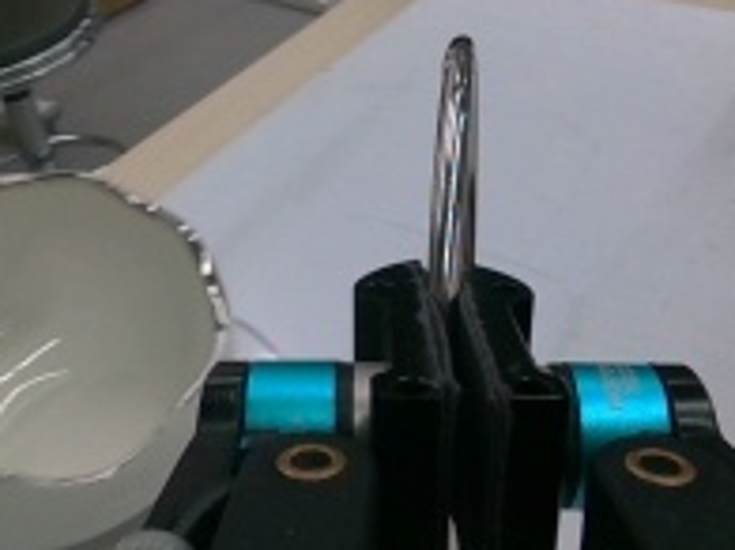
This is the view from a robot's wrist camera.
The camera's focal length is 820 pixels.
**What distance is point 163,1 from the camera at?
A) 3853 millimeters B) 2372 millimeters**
B)

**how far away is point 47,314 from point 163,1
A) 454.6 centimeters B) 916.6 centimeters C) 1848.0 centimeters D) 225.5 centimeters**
D)

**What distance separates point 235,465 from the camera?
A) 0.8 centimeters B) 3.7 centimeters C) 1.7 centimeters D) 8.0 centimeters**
D)

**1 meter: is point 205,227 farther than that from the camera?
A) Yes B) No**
B)

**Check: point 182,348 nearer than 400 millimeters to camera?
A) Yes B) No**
A)

